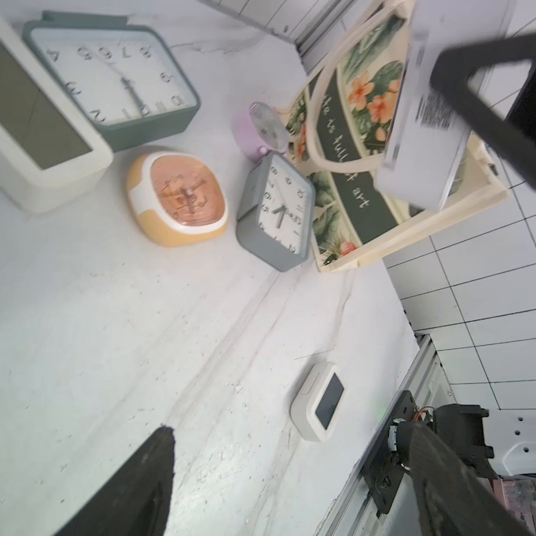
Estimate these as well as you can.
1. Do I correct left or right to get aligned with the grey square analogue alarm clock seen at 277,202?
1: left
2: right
1: left
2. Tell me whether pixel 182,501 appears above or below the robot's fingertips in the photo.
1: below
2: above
1: below
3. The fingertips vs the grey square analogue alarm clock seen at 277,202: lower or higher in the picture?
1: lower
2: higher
1: lower
